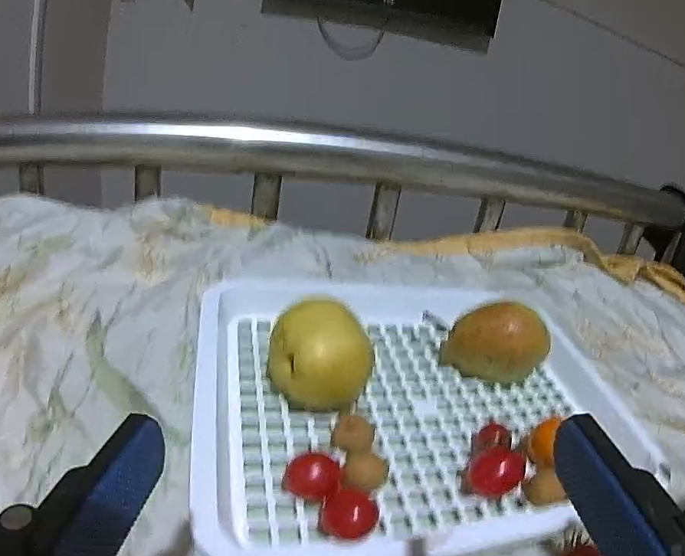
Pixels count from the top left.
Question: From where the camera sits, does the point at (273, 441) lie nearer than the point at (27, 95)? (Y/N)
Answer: Y

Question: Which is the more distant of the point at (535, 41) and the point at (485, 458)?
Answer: I think the point at (535, 41).

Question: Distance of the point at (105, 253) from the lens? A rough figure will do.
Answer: Its depth is about 0.40 m.

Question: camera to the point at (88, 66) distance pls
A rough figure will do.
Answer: The camera is 1.14 m from the point at (88, 66).

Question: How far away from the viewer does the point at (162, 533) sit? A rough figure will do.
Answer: Approximately 0.21 m.

